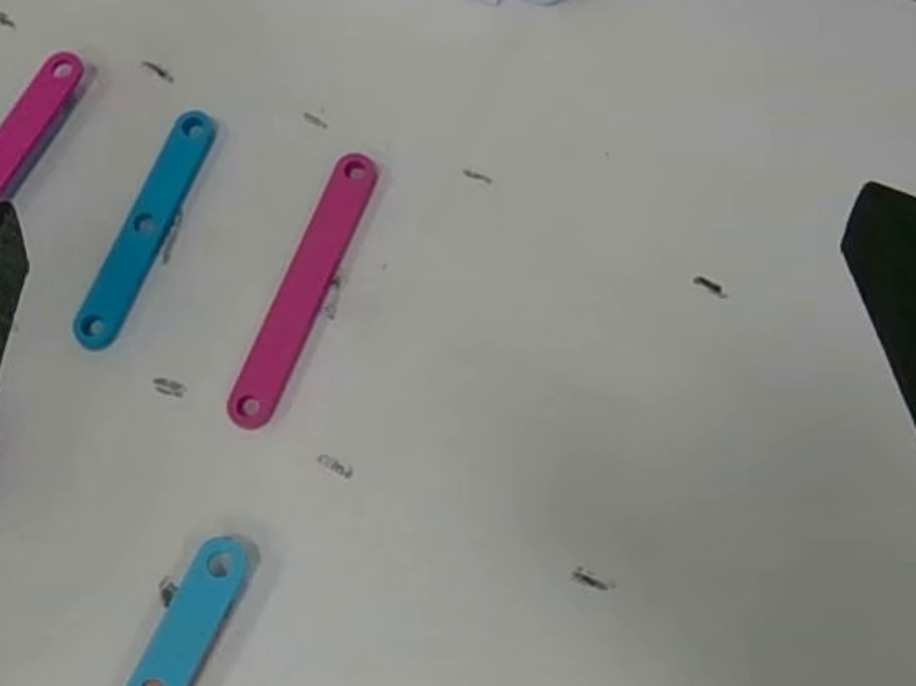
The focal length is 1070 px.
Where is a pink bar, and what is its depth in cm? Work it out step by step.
Pixel: (334, 222)
Edge pixels: (241, 427), (364, 154)
Size in pixels = sqrt((364 - 241)^2 + (427 - 154)^2) = 299 px
Actual size: about 13.0 cm
Distance from the camera = focal length * actual size / size in pixels = 1070 * 13.0 / 299 = 46.5 cm
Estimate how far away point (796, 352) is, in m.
0.416
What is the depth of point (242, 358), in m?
0.442
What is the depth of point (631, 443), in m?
0.408
